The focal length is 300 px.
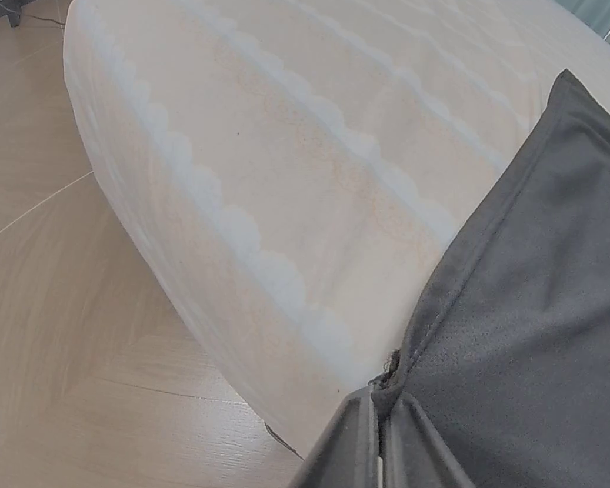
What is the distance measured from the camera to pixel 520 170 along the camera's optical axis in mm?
156

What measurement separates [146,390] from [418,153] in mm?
525

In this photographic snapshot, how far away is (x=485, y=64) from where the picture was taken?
0.745 feet

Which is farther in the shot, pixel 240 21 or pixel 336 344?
pixel 240 21

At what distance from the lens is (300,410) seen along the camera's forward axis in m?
0.127

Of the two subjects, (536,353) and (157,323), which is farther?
(157,323)

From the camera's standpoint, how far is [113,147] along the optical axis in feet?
0.674

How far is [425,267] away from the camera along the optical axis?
127mm

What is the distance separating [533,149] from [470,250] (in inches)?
4.57

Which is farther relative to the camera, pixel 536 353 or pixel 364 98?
pixel 364 98

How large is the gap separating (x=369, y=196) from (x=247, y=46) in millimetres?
138

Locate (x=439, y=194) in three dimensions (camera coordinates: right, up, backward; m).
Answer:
(0.068, 0.026, -0.145)

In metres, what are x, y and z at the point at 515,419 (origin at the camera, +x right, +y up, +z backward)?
(0.081, -0.073, -0.093)

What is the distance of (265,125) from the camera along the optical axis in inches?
6.09

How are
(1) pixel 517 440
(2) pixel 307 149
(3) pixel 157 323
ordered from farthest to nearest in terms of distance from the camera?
(3) pixel 157 323, (2) pixel 307 149, (1) pixel 517 440

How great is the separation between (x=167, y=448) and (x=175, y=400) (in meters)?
0.077

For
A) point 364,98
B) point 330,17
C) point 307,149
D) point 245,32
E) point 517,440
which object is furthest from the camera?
point 330,17

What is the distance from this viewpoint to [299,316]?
0.392ft

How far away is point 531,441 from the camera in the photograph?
89 mm

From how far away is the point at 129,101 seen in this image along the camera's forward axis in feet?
0.556

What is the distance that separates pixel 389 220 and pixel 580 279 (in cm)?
11.2

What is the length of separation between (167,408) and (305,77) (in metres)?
0.502

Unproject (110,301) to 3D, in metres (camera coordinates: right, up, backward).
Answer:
(-0.351, -0.101, -0.516)
